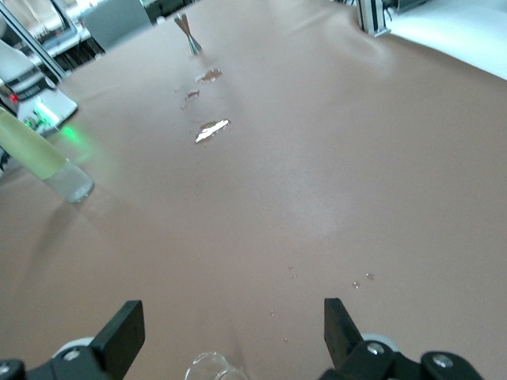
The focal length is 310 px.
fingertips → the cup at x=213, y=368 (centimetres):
23
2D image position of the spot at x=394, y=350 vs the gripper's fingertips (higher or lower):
lower
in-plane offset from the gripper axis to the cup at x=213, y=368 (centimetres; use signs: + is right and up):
-3, -16
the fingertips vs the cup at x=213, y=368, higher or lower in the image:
higher
